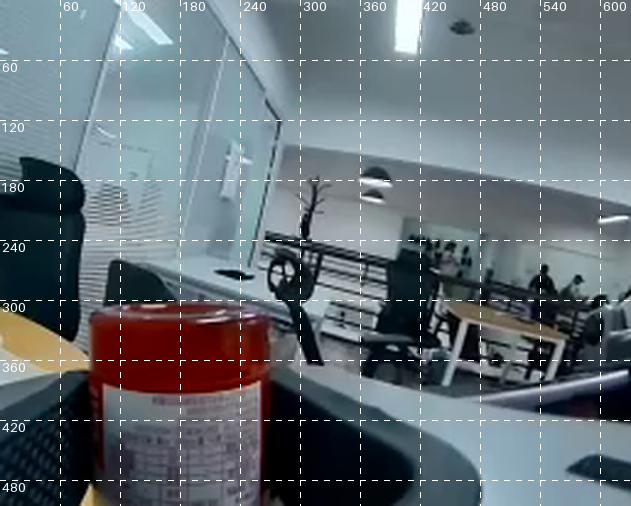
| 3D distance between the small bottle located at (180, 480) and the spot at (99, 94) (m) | 1.51 |
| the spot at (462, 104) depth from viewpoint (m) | 4.08 |
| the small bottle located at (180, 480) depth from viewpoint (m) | 0.07 |
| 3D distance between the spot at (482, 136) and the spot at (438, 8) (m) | 1.62 |
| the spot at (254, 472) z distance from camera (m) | 0.08 |
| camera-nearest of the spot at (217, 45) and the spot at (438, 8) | spot at (217, 45) |
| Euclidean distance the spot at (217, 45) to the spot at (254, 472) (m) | 2.47 |
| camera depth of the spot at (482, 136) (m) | 4.12 |
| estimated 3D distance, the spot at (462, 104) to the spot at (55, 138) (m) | 4.17 |
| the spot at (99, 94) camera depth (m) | 1.17 |
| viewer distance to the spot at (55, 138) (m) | 1.01 |
